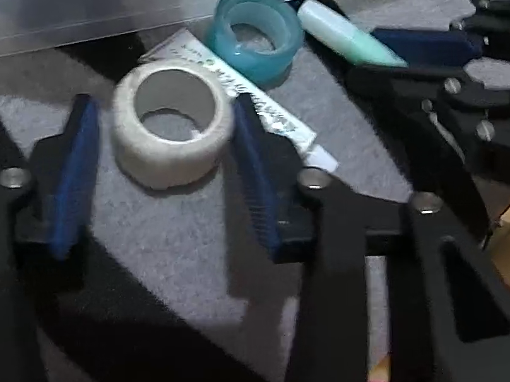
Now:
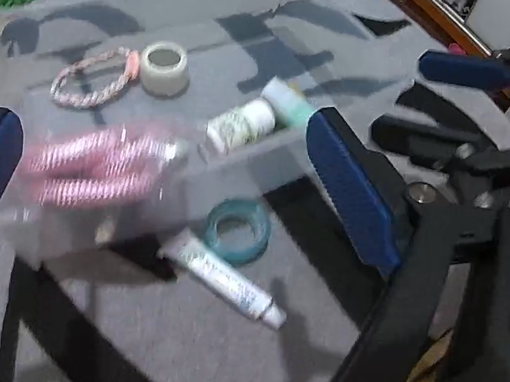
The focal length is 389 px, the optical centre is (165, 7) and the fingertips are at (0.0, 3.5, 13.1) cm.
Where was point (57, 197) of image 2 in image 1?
out of view
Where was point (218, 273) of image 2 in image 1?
[234, 85]
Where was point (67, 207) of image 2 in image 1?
out of view
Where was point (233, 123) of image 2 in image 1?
out of view
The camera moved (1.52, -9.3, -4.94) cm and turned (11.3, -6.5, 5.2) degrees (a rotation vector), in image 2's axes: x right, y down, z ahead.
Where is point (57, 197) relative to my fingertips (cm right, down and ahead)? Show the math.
Match in image 1: out of view, so can't triangulate
Estimated depth ≈ 13.6 cm
Right of the camera ≈ -4.3 cm
Down from the camera ≈ 7.5 cm
Offset = (right, down, depth) - fingertips = (-4.3, 7.5, 13.6) - (0.0, 3.5, 13.1) = (-4.3, 4.0, 0.5) cm
Between the fingers? no
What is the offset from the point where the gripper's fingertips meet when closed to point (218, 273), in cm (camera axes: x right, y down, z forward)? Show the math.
Match in image 1: (234, 85)
Lens distortion: too large to triangulate
Estimated depth ≈ 17.3 cm
Right of the camera ≈ 2.8 cm
Down from the camera ≈ 14.5 cm
Offset = (right, down, depth) - fingertips = (2.8, 14.5, 17.3) - (0.0, 3.5, 13.1) = (2.8, 11.0, 4.2) cm
Between the fingers? no
